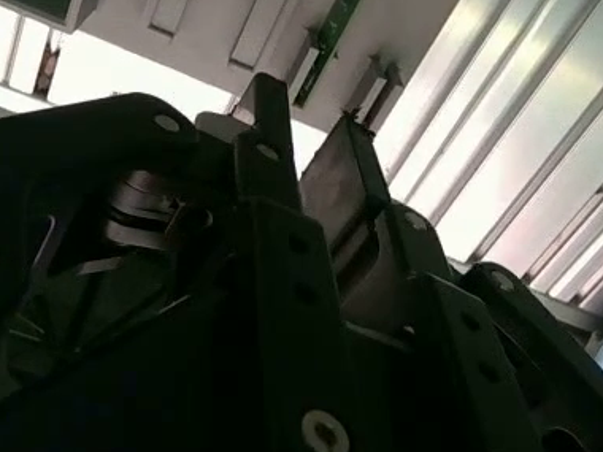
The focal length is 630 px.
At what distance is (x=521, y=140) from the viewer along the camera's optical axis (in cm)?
35.6

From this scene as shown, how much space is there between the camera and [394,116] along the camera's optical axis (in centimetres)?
34.6

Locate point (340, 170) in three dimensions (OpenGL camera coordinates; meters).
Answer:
(0.009, 0.013, -0.142)

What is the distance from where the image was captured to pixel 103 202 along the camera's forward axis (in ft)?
0.339

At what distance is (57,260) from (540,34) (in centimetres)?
29.2

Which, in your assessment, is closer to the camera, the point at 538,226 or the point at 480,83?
the point at 480,83

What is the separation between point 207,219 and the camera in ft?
0.363

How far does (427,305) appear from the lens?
97 millimetres

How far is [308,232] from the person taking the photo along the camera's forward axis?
0.095 meters

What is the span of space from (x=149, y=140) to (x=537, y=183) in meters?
0.318

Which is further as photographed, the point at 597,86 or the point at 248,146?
the point at 597,86

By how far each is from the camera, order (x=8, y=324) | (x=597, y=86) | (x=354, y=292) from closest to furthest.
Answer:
(x=8, y=324) → (x=354, y=292) → (x=597, y=86)

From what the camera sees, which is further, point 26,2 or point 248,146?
point 26,2

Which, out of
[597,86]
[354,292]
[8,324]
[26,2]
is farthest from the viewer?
[597,86]

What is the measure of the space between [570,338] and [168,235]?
0.072 m

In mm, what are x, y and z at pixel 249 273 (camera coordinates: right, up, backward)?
(-7, -6, -83)

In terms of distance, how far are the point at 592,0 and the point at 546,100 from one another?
2.19 inches

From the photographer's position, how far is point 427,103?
0.341 metres

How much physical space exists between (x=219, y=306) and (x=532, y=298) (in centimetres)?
6.6

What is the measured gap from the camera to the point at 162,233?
0.107m

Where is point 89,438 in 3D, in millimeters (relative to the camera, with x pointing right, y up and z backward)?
(-21, -21, -62)

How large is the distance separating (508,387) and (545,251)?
34.4 centimetres

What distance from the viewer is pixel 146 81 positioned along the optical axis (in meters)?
0.329
